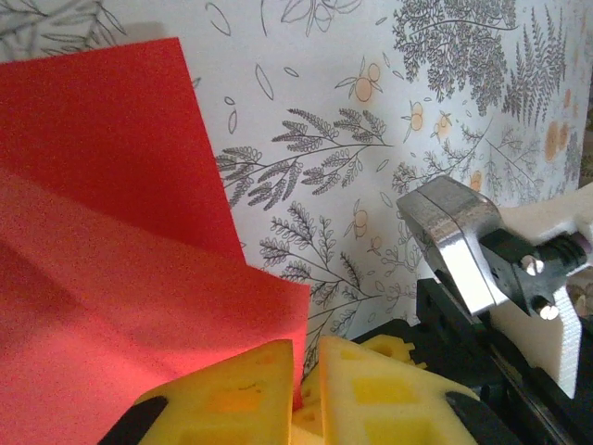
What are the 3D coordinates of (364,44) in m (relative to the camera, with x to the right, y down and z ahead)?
(0.029, -0.080, 0.161)

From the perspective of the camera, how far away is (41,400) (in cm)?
9.7

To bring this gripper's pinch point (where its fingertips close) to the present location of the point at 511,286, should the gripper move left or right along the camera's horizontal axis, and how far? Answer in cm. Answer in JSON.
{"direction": "right", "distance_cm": 6.5}

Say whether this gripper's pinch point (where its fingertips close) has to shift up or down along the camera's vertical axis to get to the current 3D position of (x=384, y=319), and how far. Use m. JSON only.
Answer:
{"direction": "down", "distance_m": 0.021}

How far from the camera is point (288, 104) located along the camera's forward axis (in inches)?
5.43

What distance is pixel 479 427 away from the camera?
2.10 inches

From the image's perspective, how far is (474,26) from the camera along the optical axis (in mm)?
225

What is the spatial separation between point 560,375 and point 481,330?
32 mm

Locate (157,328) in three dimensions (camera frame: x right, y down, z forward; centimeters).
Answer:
(-4.0, 3.0, 10.2)

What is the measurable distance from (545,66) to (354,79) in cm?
26.4

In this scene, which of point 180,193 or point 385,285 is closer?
point 180,193

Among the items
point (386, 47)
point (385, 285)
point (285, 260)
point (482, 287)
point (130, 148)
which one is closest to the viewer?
point (130, 148)

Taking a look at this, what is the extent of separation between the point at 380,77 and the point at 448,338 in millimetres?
123

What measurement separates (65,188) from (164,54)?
4.6cm

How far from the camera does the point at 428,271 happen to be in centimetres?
23.2

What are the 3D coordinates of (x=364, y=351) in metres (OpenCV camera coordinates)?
(0.015, 0.029, 0.081)

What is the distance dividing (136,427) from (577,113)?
529 millimetres

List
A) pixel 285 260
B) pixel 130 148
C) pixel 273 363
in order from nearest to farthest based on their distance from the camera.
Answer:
pixel 273 363 → pixel 130 148 → pixel 285 260

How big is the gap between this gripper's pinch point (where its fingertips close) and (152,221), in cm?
5.4

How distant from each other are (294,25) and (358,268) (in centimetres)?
11.2

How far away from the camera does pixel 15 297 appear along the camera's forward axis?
0.09 m

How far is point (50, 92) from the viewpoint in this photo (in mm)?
85

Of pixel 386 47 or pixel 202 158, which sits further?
pixel 386 47

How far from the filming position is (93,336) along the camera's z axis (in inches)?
3.82

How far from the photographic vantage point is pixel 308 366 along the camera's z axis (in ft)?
0.55

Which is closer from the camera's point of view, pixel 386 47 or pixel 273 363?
pixel 273 363

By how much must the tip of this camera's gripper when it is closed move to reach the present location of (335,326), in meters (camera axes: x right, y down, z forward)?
(0.016, 0.017, 0.084)
